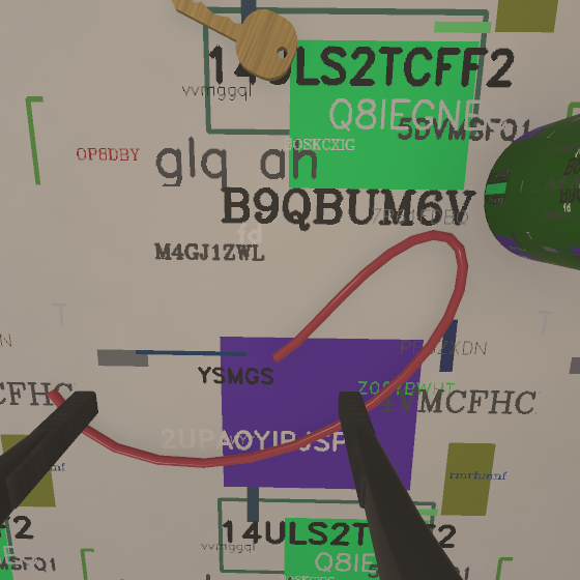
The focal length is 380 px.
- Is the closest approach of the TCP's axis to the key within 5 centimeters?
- Nope
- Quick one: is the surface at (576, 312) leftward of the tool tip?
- Nope
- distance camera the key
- 14.3 centimeters
